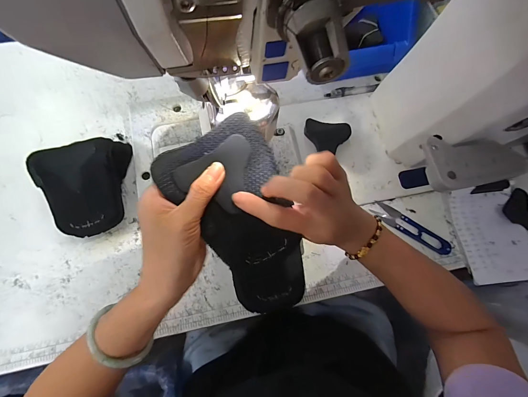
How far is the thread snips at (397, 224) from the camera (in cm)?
41.4
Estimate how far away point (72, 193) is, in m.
0.367
